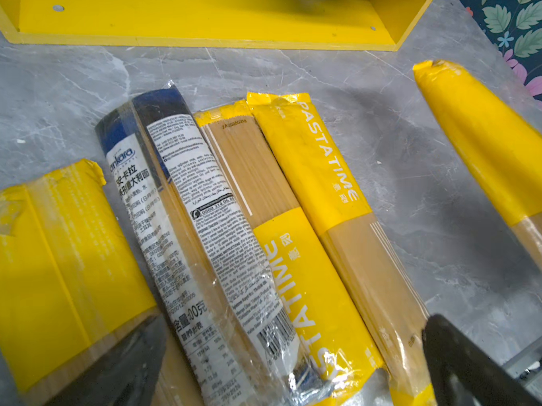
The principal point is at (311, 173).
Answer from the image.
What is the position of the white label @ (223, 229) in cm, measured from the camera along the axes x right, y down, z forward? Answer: -5.6, 3.7, 20.5
